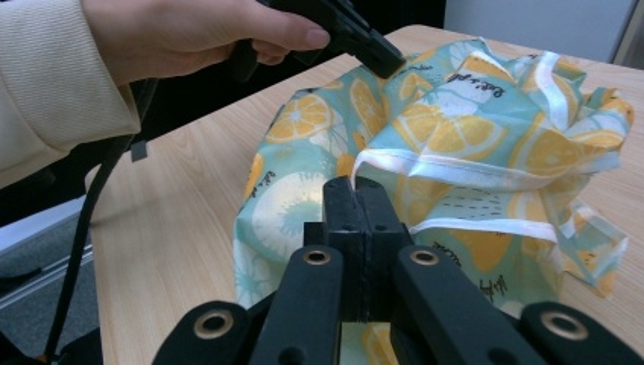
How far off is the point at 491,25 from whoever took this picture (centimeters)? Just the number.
136.0

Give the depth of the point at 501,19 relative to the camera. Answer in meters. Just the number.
1.318

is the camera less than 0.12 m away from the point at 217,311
Yes

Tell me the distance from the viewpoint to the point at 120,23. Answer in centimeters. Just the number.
21.5

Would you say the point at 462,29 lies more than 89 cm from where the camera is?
Yes

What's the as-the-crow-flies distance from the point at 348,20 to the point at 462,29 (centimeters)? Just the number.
143.0

